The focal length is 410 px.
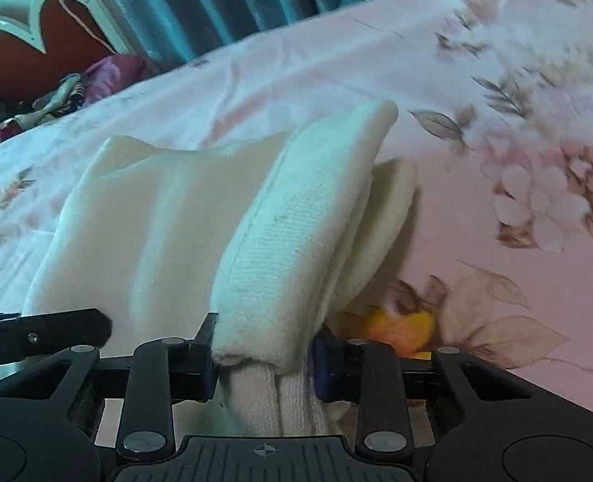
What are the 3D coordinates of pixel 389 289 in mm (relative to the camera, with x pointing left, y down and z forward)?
(-50, 26, 216)

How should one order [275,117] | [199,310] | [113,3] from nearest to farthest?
1. [199,310]
2. [275,117]
3. [113,3]

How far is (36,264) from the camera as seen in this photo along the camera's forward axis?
342mm

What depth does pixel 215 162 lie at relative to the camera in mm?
188

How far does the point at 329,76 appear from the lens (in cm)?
34.9

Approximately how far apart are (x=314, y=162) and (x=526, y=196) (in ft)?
0.47

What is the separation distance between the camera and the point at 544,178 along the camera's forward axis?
0.21 meters

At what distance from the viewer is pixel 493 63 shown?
0.29 metres

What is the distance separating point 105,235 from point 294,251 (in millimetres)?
103

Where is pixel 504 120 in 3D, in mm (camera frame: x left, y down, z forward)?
(-146, -81, 250)

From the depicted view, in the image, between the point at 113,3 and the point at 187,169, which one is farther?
the point at 113,3

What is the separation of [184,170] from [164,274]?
5.5cm

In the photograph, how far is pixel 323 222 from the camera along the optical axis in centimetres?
12.9

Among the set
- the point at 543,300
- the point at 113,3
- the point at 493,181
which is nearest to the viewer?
the point at 543,300

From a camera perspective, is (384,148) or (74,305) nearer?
(74,305)

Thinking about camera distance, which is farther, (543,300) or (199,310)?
(543,300)

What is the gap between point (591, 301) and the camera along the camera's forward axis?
16.5 centimetres

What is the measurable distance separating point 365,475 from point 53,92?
81.41 inches

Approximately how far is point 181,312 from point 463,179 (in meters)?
0.18

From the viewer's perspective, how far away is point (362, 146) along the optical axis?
15.2cm

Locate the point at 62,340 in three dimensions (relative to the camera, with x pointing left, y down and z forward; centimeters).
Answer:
(9.9, 4.4, 15.1)

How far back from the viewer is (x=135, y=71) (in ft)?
4.98

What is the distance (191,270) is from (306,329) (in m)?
0.06
